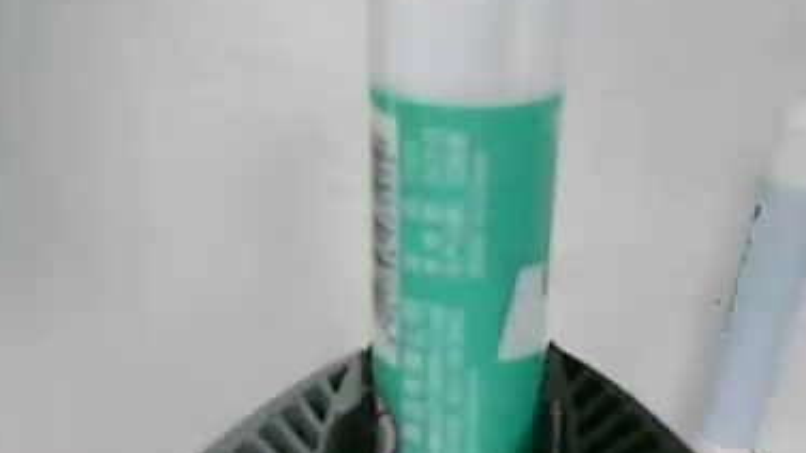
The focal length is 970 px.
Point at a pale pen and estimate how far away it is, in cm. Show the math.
Pixel: (766, 306)
Edge pixels: (735, 284), (801, 301)
Size in pixels = √((801 − 735)² + (301 − 284)²) = 68 px
Real size ≈ 1.3 cm
Depth = focal length × real size ÷ size in pixels = 970 × 1.3 ÷ 68 = 18.5 cm
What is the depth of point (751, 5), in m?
0.18
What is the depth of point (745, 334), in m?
0.20
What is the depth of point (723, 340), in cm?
20.4
